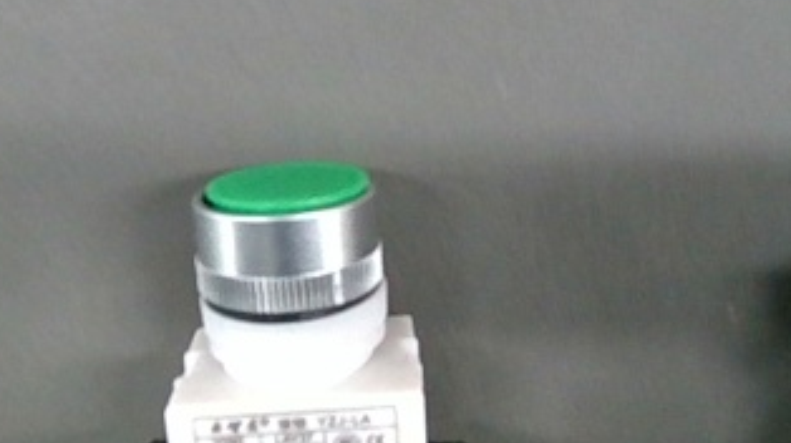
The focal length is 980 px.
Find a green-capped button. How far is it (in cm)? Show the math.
Position in the image: (290, 187)
Edges: (205, 188), (369, 188)
Span in pixels = 369 - 205 = 164 px
Actual span: about 2.5 cm
Distance from the camera = focal length * actual span / span in pixels = 980 * 2.5 / 164 = 14.9 cm
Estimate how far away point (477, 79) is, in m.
0.16
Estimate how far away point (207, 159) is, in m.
0.16
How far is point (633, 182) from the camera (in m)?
0.16
